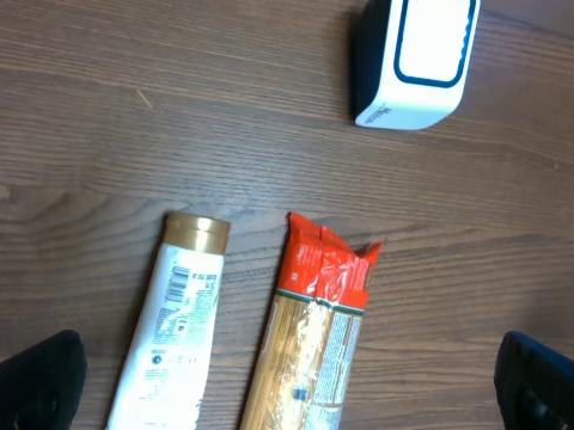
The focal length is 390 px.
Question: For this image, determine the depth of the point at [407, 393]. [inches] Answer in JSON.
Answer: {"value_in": 15.4}

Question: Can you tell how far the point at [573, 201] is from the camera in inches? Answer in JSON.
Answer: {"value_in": 19.3}

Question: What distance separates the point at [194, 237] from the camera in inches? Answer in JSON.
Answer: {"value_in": 11.3}

